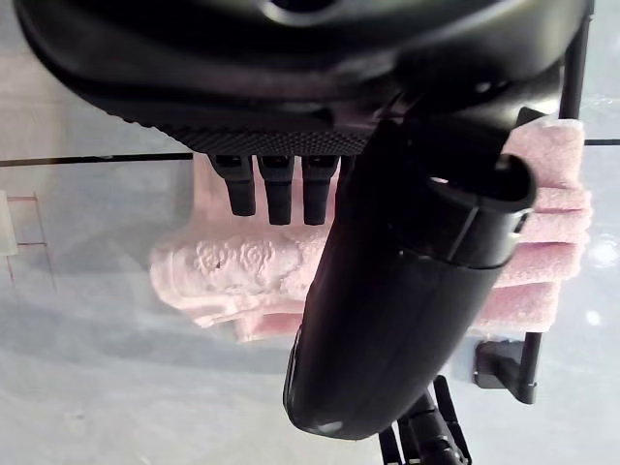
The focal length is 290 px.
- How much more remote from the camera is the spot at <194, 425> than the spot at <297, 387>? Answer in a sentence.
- The front-to-back separation from the spot at <297, 387> back to the spot at <194, 425> is 345 mm.
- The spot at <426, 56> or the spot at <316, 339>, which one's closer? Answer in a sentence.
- Comparing how far the spot at <316, 339> and the spot at <426, 56> are from the camera, the nearer is the spot at <426, 56>.
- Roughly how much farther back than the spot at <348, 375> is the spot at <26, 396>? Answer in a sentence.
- The difference in camera distance, the spot at <26, 396> minus the spot at <348, 375>, is 366 mm.
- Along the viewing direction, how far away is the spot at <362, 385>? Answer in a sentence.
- The picture puts the spot at <362, 385> at a depth of 65 mm.
